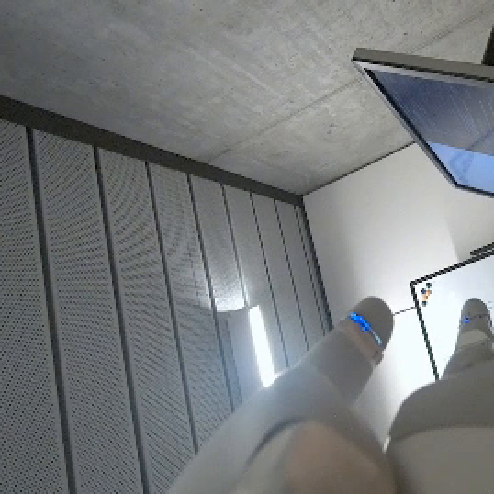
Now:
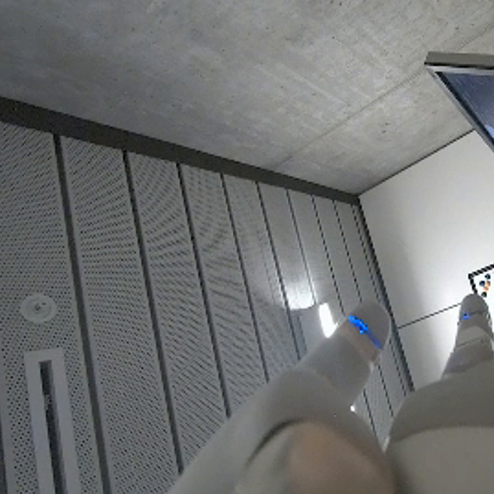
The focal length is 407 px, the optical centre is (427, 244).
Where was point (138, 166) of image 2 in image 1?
[45, 146]
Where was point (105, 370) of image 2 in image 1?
out of view
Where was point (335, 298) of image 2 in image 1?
[269, 301]
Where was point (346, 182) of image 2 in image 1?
[288, 182]
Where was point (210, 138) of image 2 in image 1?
[134, 123]
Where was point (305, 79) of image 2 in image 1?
[244, 70]
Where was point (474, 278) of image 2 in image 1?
[416, 286]
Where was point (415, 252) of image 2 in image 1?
[358, 257]
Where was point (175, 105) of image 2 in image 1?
[93, 83]
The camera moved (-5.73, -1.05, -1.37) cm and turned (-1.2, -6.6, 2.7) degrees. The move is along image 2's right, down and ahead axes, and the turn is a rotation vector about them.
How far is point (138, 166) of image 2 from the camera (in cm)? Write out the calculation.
Match in image 1: (45, 146)
Lens distortion: small, but non-square pixels can throw off triangulation
Estimated depth ≈ 149.2 cm
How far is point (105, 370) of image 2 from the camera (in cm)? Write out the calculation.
Match in image 1: out of view, so can't triangulate
Estimated depth ≈ 117.6 cm
